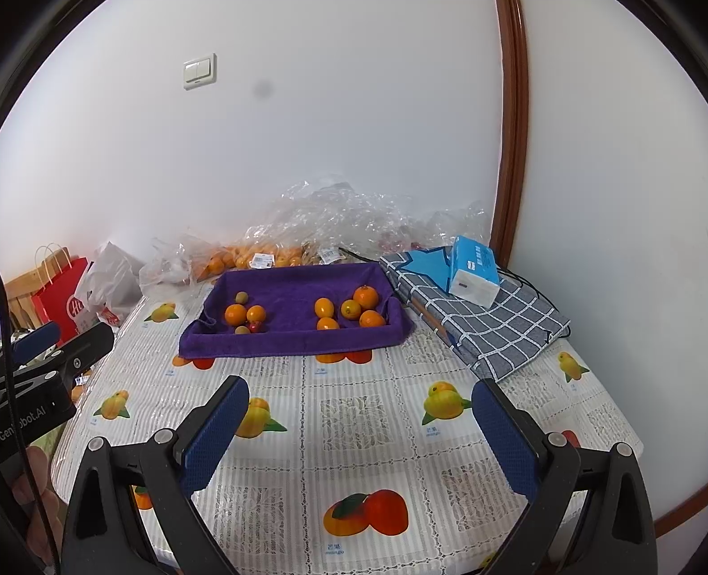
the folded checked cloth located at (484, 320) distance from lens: 17 inches
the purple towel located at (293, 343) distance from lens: 15 inches
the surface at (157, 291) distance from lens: 22 inches
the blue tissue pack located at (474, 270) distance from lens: 18 inches
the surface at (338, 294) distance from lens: 20 inches
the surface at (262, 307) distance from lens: 19 inches
